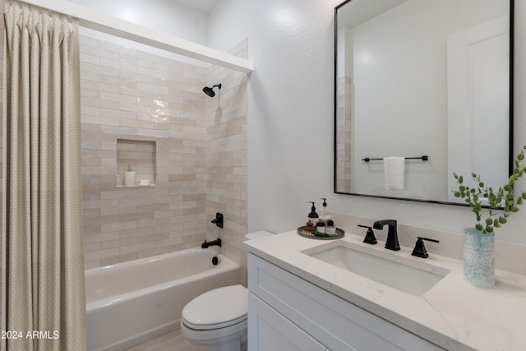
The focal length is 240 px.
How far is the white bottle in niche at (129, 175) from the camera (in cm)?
228.5
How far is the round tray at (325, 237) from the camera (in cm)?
122.7
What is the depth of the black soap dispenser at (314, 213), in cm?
133.5
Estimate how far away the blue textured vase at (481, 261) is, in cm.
71.7
